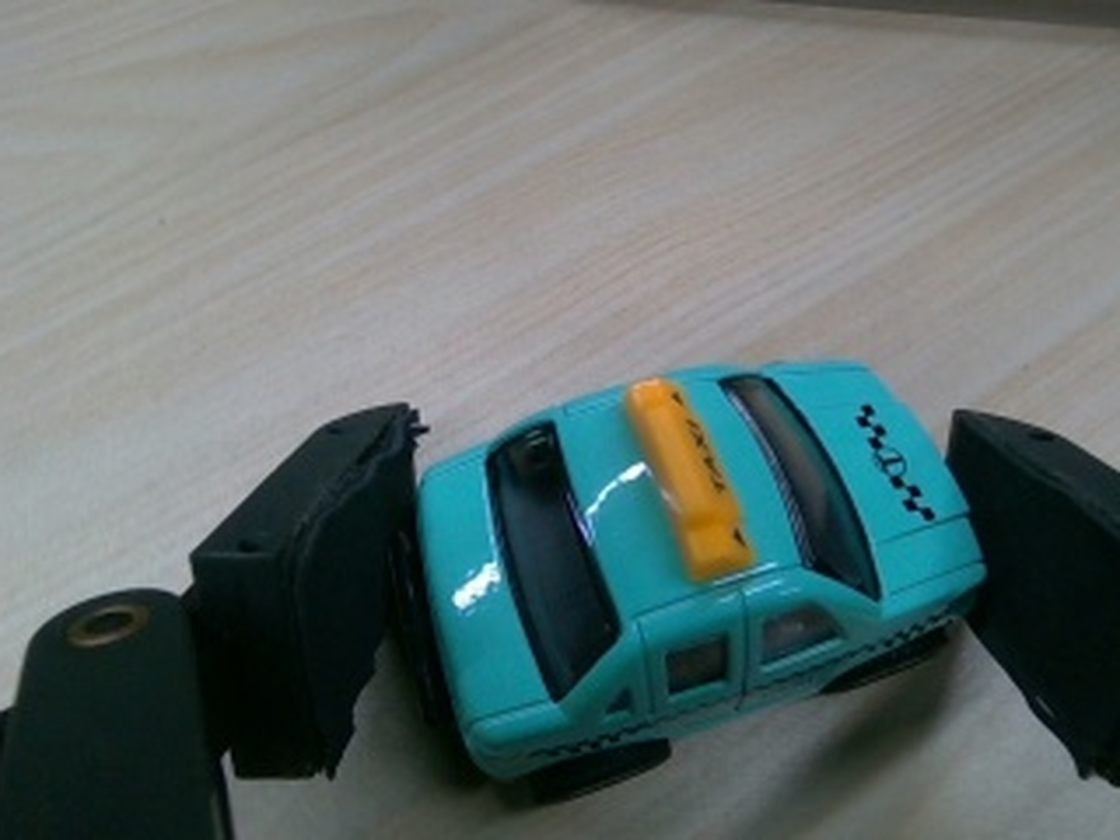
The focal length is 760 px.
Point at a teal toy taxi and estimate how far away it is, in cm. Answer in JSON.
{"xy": [698, 558], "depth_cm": 6.6}
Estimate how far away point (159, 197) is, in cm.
13.7
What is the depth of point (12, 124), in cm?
14.6
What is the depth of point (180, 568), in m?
0.105
